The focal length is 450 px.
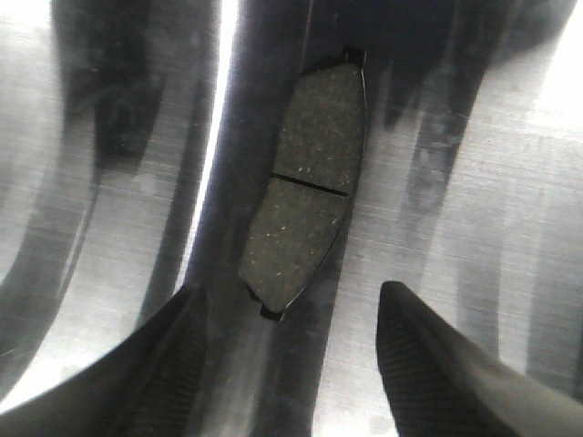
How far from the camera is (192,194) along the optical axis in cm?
20.9

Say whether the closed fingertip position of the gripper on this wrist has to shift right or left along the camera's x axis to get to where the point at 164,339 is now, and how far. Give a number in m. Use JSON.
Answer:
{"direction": "left", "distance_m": 0.024}

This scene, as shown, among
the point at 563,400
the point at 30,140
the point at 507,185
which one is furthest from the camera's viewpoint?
the point at 30,140

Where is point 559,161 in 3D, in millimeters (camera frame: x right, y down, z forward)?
(112, -18, 192)

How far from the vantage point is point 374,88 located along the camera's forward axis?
0.638 feet

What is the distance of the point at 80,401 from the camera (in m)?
0.067

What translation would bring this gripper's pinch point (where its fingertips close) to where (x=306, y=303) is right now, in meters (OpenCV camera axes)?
(0.007, 0.016, 0.087)

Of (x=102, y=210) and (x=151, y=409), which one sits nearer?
(x=151, y=409)

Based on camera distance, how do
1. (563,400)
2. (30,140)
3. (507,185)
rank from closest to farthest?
(563,400), (507,185), (30,140)

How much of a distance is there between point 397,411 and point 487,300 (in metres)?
0.113

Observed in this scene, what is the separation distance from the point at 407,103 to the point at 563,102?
6.3cm

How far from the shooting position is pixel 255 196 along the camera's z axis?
0.675 ft

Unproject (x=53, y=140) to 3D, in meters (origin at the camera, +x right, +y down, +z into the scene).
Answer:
(-0.111, -0.030, 0.215)

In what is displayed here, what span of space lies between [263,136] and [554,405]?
0.516 ft

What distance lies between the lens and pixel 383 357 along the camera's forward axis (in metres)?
0.113

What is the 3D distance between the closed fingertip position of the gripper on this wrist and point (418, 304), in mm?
34

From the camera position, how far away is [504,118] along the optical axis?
192 mm

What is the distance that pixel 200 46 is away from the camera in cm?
20.4

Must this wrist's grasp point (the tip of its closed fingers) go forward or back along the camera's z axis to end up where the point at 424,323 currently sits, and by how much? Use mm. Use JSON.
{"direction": "back", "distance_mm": 25}

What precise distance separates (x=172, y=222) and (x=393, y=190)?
0.334 ft

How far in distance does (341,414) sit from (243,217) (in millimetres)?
102

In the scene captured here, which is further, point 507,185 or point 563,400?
point 507,185

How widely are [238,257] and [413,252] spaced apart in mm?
79

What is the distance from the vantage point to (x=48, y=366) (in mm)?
228

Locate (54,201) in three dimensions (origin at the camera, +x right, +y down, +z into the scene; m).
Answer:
(-0.112, -0.001, 0.216)

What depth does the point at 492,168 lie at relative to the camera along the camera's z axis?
0.194 m

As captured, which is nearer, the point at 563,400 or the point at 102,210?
the point at 563,400
